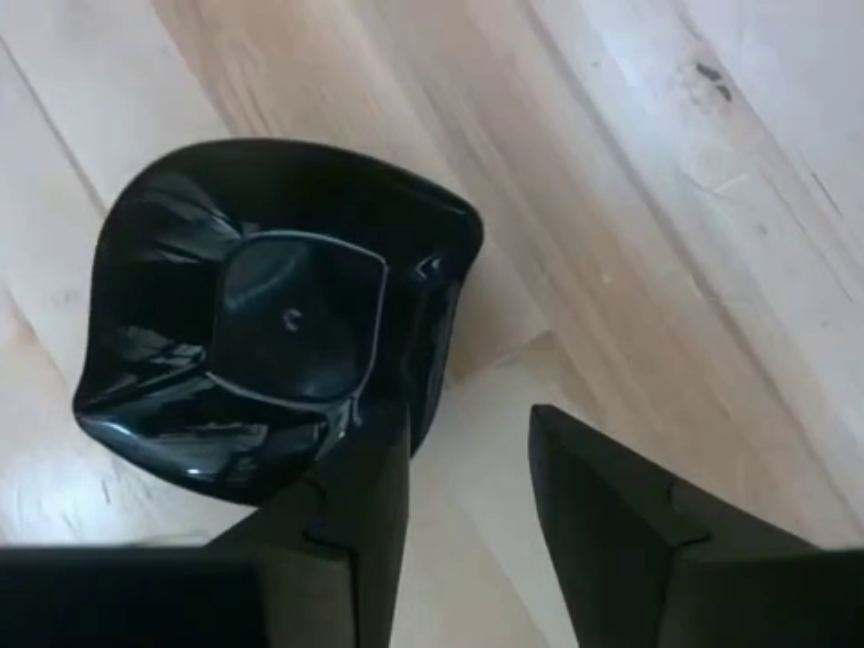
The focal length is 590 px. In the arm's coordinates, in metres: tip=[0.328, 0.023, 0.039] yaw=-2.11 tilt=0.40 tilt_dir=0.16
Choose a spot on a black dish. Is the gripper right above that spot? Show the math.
Black dish: at (270, 315)
Spot straight below the gripper: (495, 396)
Error right in the image ≈ -0.042 m
Error up in the image ≈ 0.020 m
Image right, in the arm's axes = (cos(yaw), sin(yaw)) = (cos(-2.11), sin(-2.11)) = (-0.513, -0.858)
Image up, in the arm's axes = (-sin(yaw), cos(yaw)) = (0.858, -0.513)
Move = error right × image right + error up × image up = -0.042 × (-0.513, -0.858) + 0.020 × (0.858, -0.513) = (0.039, 0.026) m
Goal = tip + move = (0.328, 0.023) + (0.039, 0.026) = (0.367, 0.049) m
Distance to move = √(0.039² + 0.026²) = 0.047 m
Lined up (within 0.02 m)? 0.047 ≥ 0.02, so no
